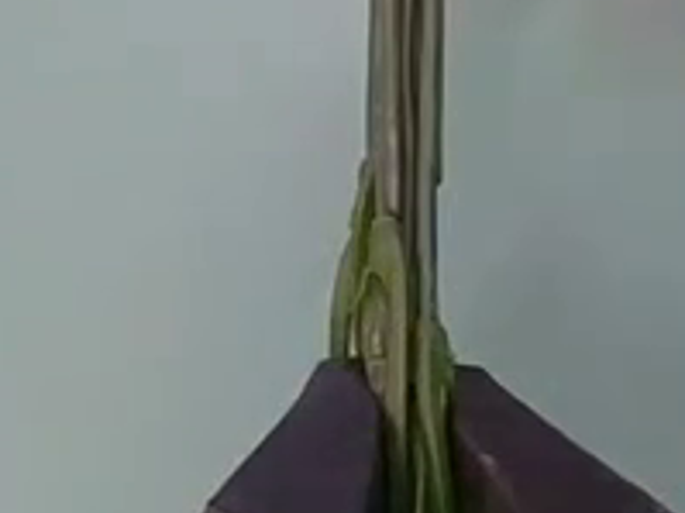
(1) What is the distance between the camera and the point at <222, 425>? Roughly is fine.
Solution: Around 40 cm.
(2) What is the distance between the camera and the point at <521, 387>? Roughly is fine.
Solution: Around 43 cm.
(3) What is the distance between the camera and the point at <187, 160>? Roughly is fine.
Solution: Around 44 cm.
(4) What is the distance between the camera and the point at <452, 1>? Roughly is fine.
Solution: Around 50 cm.
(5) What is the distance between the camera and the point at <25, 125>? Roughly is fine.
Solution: Around 44 cm.
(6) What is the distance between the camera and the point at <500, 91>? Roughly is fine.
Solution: Around 48 cm.
